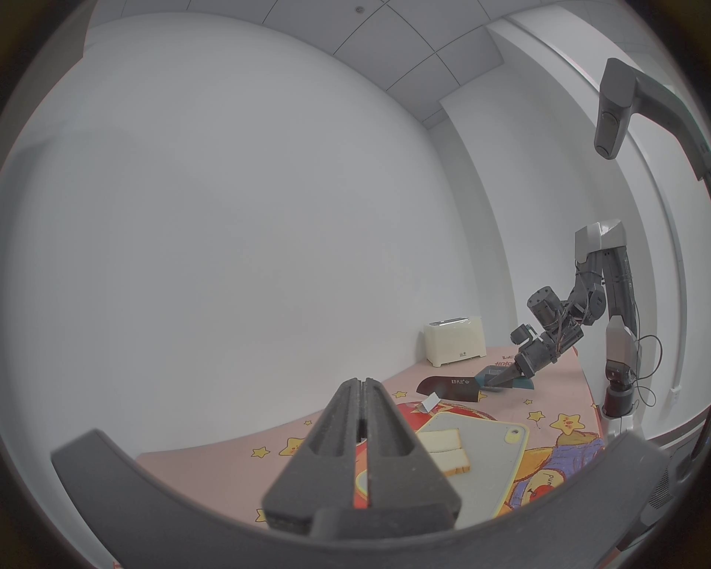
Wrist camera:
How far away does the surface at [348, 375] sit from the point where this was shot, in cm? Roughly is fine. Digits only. 58
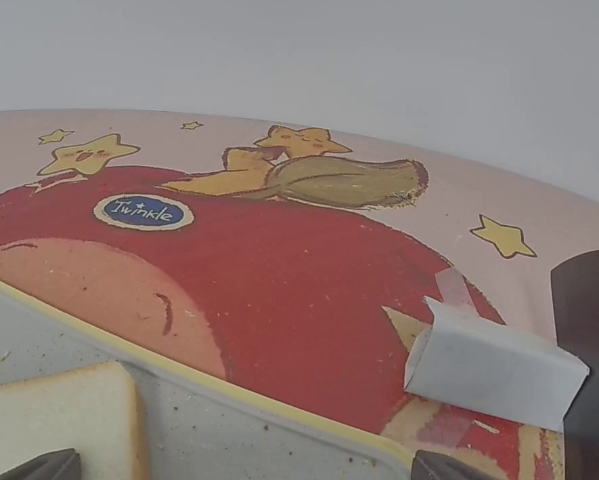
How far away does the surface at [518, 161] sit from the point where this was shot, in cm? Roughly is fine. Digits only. 28
